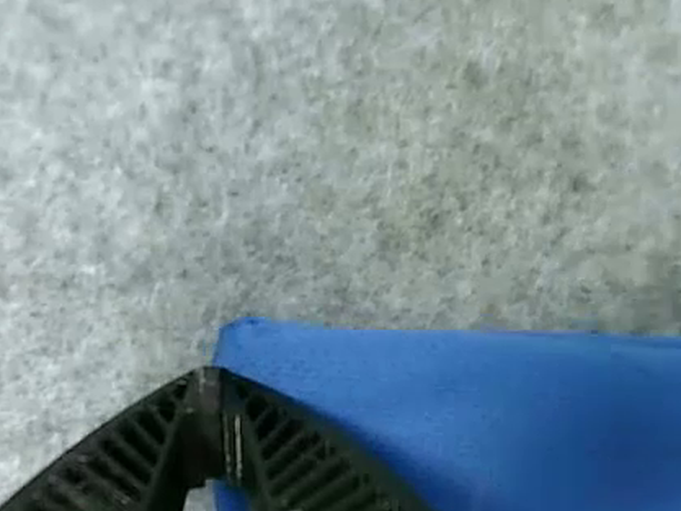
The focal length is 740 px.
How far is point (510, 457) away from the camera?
12.2 cm

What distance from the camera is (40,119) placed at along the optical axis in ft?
0.363

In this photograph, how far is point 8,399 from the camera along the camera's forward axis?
0.113m

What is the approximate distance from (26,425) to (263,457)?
4.1cm

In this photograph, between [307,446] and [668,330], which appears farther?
[668,330]

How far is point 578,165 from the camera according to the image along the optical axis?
0.415 feet

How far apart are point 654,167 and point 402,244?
0.043 metres

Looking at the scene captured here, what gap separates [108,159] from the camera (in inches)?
4.45

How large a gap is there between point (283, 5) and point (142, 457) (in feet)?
0.234

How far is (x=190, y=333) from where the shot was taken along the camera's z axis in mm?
118

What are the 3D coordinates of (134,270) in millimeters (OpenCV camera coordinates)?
(-33, 2, 115)

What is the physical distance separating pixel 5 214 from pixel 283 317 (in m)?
0.047

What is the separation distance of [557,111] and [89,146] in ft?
0.245

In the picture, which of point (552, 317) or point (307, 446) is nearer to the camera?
point (307, 446)

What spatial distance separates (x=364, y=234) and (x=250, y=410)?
0.034 meters

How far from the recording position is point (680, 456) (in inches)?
4.93

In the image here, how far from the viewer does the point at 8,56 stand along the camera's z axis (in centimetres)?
10.9

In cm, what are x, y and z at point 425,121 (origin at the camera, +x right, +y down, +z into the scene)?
(1.3, -2.1, 12.1)

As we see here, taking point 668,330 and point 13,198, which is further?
point 668,330

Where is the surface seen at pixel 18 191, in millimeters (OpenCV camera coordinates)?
(-50, -10, 111)

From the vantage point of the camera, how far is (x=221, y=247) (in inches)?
4.62
